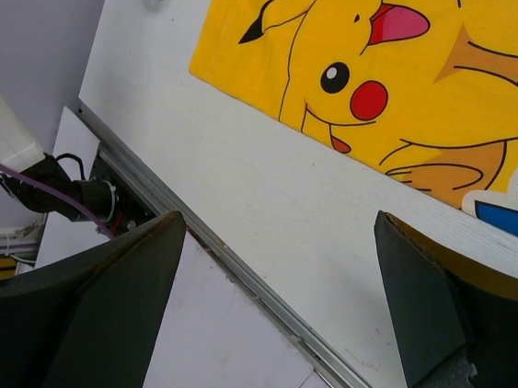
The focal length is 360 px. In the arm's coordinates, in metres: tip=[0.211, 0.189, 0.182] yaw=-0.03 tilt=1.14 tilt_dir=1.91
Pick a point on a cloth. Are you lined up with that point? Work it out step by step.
Cloth: pixel (434, 66)
Spot straight below the gripper: (419, 222)
Gap right in the picture ≈ 0.018 m
Gap up in the picture ≈ 0.121 m
Picture right, in the arm's axes = (cos(yaw), sin(yaw)) = (cos(-0.03), sin(-0.03)) = (1.000, -0.030)
Picture up, in the arm's axes = (-sin(yaw), cos(yaw)) = (0.030, 1.000)
Move = gap right × picture right + gap up × picture up = 0.018 × (1.000, -0.030) + 0.121 × (0.030, 1.000) = (0.022, 0.120) m
New position = tip + move = (0.211, 0.189) + (0.022, 0.120) = (0.233, 0.309) m
Length of the move = √(0.022² + 0.120²) = 0.122 m
Lined up (within 0.02 m)? 0.122 ≥ 0.02, so no
